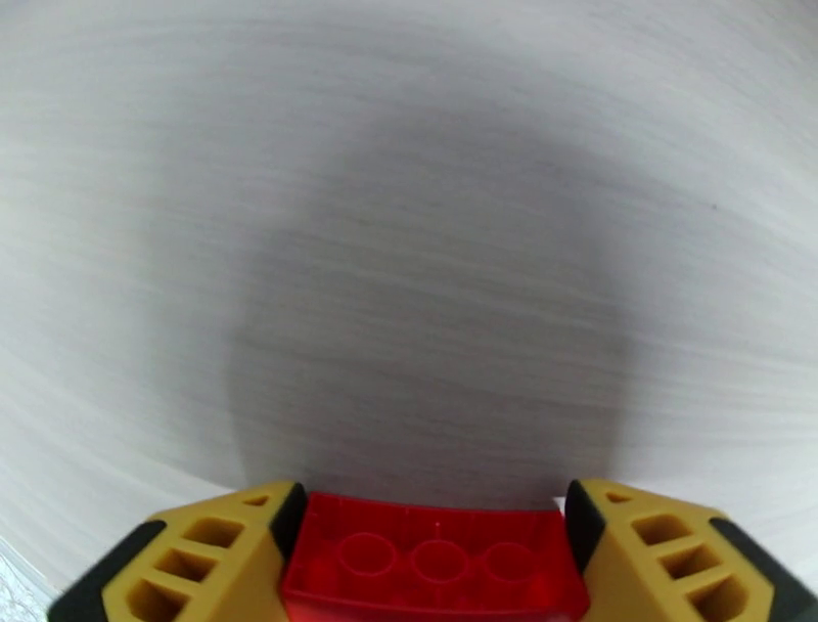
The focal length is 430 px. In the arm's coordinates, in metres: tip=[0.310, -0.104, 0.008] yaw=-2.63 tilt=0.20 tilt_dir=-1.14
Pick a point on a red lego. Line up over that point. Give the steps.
Red lego: pixel (435, 568)
Going straight down, the gripper lands at: (432, 515)
Gap right in the image ≈ 0.000 m
Gap up in the image ≈ 0.004 m
Image right, in the arm's axes = (cos(yaw), sin(yaw)) = (cos(-2.63), sin(-2.63)) = (-0.872, -0.490)
Image up, in the arm's axes = (-sin(yaw), cos(yaw)) = (0.490, -0.872)
Move = gap right · image right + gap up · image up = 0.000 · (-0.872, -0.490) + 0.004 · (0.490, -0.872) = (0.002, -0.003) m
Target = tip + move = (0.310, -0.104) + (0.002, -0.003) = (0.312, -0.107) m
Distance to move = √(0.002² + (-0.003)²) = 0.004 m
Lined up before the move (within 0.02 m)? 0.004 < 0.02, so yes
